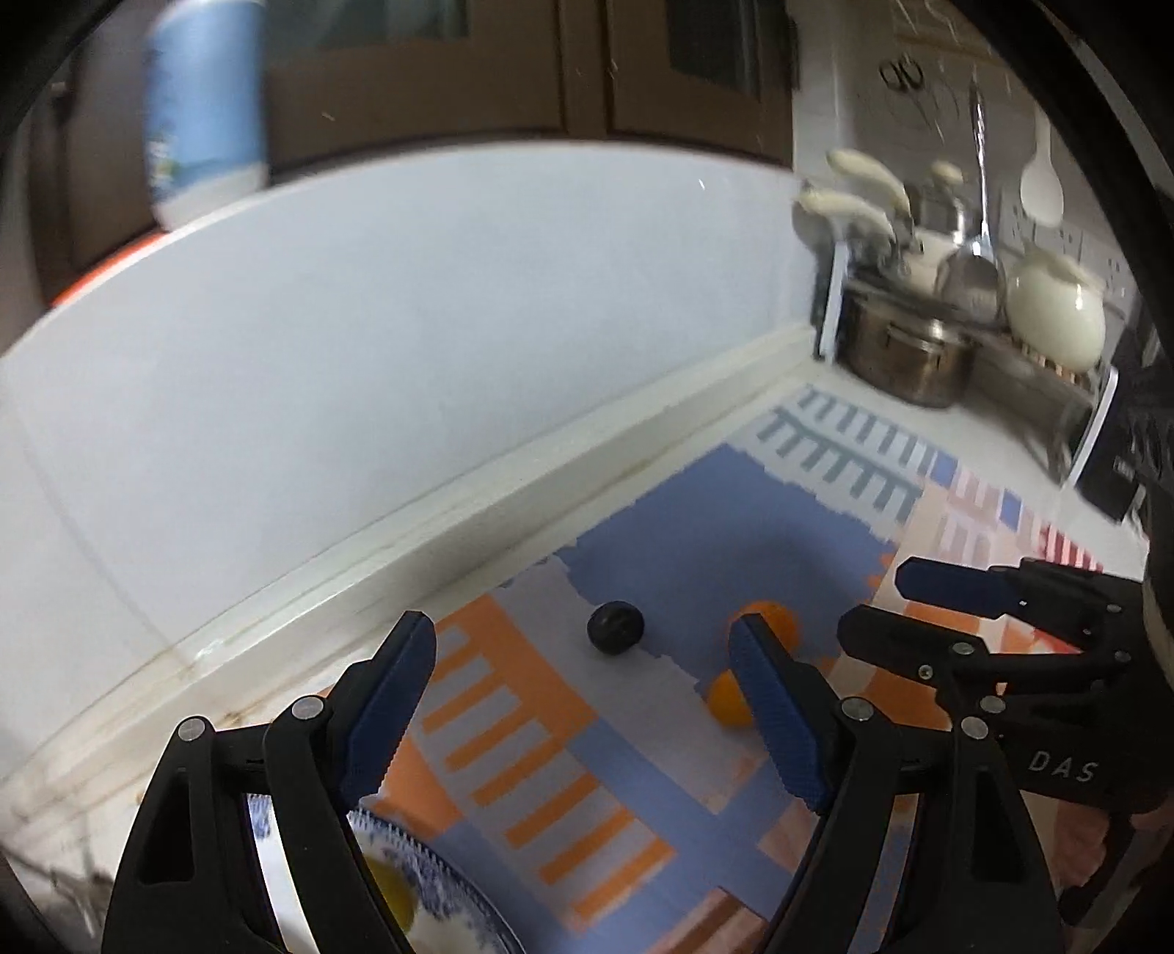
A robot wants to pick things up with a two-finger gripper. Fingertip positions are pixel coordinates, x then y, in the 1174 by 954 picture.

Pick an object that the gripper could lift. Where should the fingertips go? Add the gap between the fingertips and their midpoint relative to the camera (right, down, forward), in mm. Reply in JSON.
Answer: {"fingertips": [[552, 666], [671, 604]], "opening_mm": 78, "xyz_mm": [18, 75, 239]}

